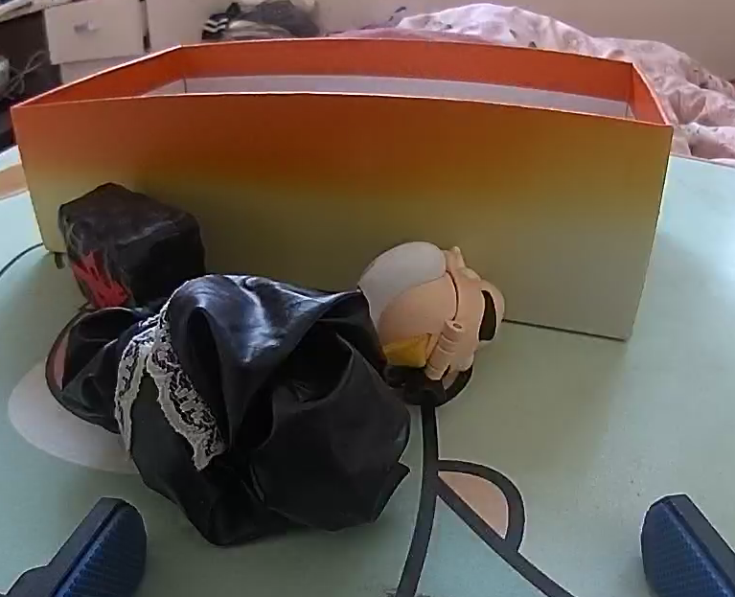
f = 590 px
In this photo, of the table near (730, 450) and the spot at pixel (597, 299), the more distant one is the spot at pixel (597, 299).
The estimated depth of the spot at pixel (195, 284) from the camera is 12.1cm.
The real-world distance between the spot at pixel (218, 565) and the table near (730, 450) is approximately 12.8cm.
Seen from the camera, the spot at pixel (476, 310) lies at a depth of 14.9cm.
